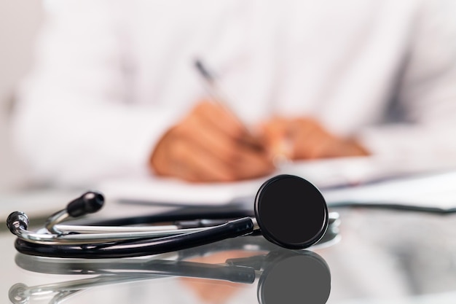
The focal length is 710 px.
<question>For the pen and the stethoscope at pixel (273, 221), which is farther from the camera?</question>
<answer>The pen</answer>
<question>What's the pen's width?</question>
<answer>0.4 inches</answer>
